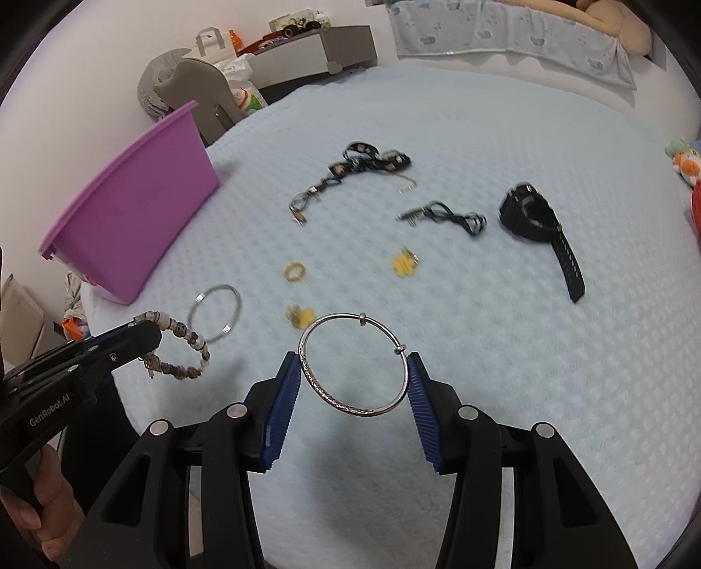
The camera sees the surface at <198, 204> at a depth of 41.0 cm.
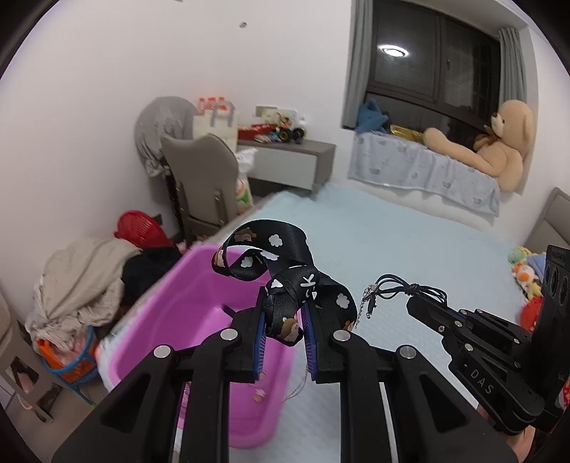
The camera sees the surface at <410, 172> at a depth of 117.2 cm.
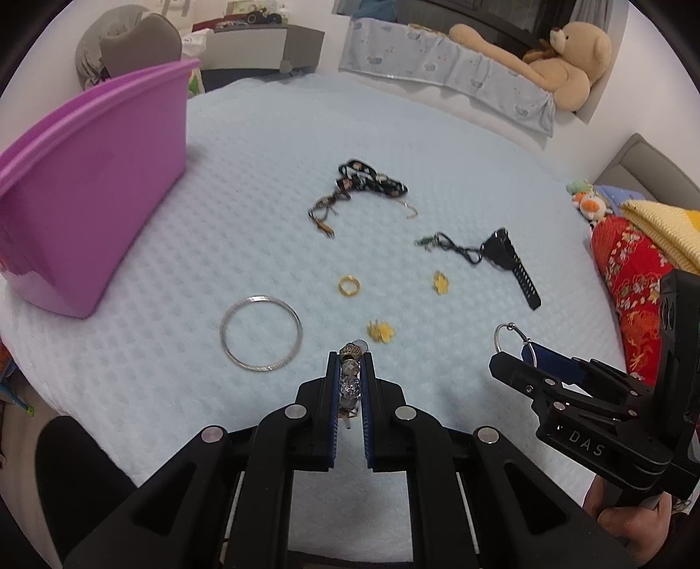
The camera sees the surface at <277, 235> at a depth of 29.6 cm.
